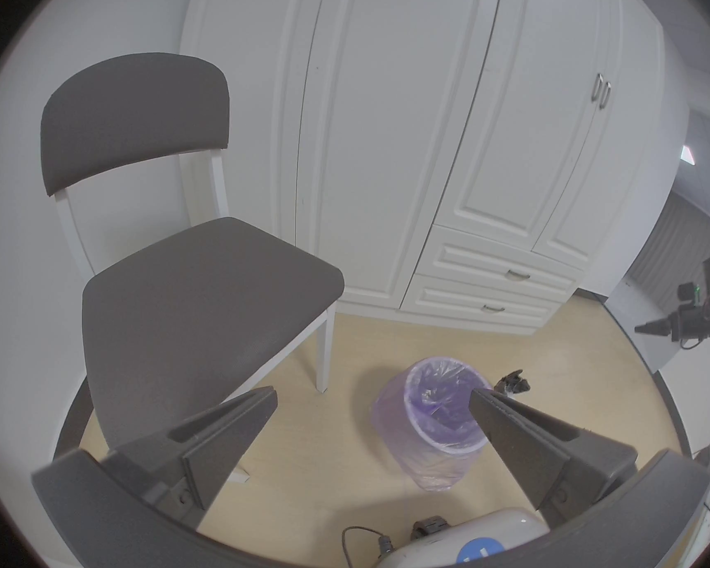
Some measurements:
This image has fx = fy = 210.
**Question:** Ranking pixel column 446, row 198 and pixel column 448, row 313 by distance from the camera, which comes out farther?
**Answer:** Pixel column 448, row 313.

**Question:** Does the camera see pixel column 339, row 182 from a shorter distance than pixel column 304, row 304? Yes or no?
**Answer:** No.

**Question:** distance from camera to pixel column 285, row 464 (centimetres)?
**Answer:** About 43.0 cm.

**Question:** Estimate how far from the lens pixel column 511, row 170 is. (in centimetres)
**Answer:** About 46.1 cm.

